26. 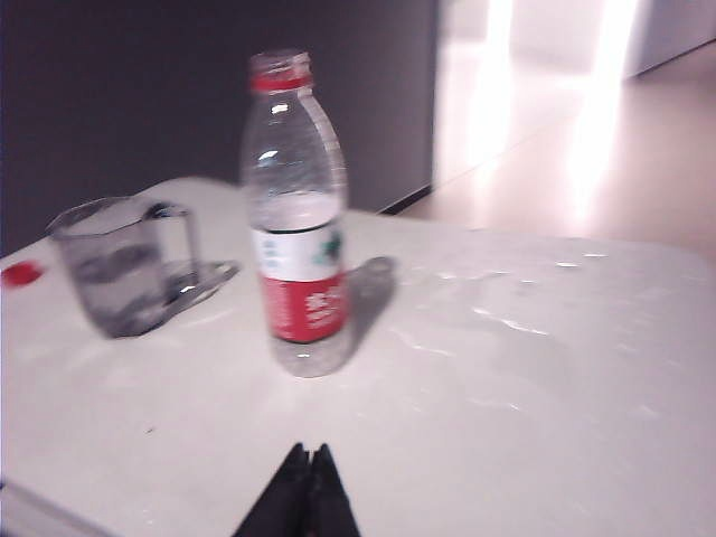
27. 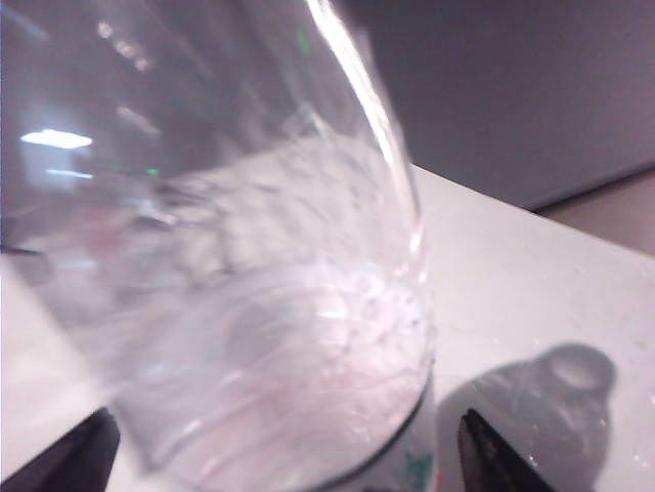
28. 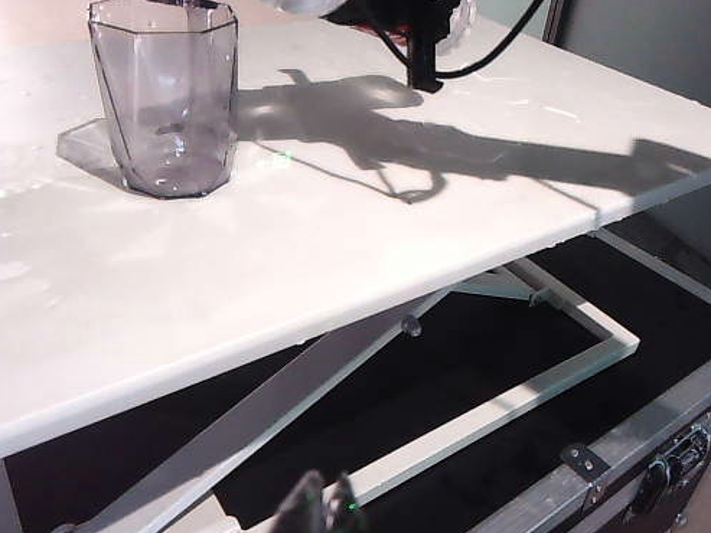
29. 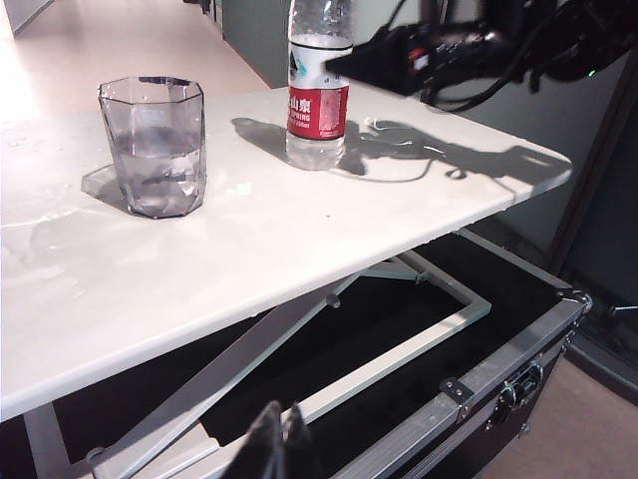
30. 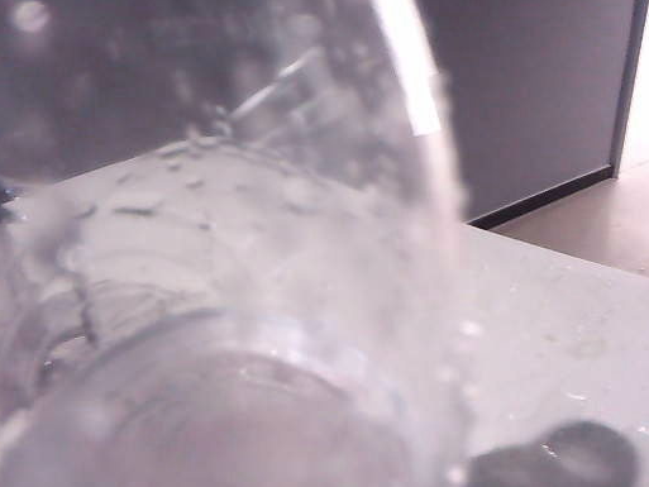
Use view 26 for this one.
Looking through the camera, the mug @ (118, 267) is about 16.2 inches away.
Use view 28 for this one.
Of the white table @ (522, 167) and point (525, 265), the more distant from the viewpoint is point (525, 265).
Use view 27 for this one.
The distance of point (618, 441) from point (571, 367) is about 1.8 inches.
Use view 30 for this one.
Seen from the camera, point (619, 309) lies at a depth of 12.3 inches.
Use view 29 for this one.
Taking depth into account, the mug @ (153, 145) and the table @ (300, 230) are 5.5 inches apart.
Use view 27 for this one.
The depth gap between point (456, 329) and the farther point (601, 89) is 56.2 inches.
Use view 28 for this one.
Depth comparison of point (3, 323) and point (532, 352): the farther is point (532, 352).
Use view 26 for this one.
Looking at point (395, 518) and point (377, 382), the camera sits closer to point (395, 518).
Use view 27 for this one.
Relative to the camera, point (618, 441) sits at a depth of 8.4 inches.
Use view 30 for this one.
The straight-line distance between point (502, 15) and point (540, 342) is 65.8 inches.
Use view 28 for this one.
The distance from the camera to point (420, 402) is 24.2 inches.
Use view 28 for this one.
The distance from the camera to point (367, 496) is 21.0 inches.
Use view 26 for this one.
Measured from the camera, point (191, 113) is 59.1 inches away.
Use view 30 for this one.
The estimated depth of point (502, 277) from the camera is 13.7 inches.
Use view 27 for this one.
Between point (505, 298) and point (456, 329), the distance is 1.7 inches.
